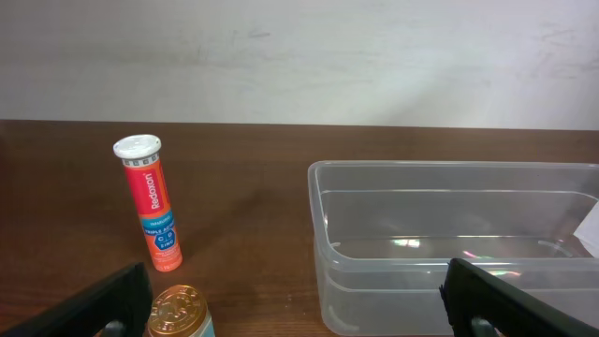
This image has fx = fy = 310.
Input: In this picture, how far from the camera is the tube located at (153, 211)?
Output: 26.3 centimetres
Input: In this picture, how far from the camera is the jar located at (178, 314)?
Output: 20.8 centimetres
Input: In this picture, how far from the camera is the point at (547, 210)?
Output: 34.5 centimetres
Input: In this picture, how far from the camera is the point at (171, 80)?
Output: 57.6 centimetres
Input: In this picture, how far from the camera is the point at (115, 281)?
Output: 7.9 centimetres
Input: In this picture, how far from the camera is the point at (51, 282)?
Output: 28.5 centimetres
